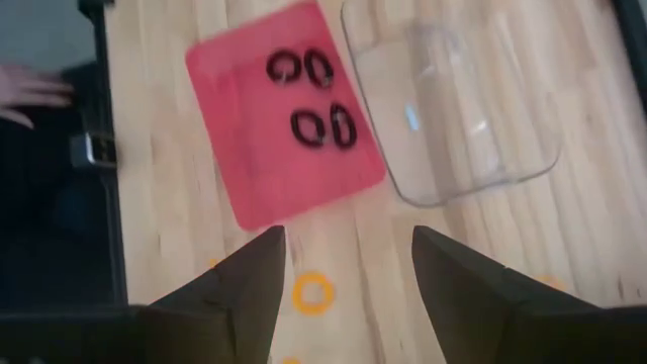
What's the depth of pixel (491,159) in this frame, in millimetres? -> 436 millimetres
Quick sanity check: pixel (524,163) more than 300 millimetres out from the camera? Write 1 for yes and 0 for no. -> 1
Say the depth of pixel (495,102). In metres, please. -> 0.442 metres
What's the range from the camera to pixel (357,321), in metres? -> 0.426 metres
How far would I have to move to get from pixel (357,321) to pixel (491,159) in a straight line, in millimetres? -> 279 millimetres
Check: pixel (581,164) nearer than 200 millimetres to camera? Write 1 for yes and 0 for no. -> 0
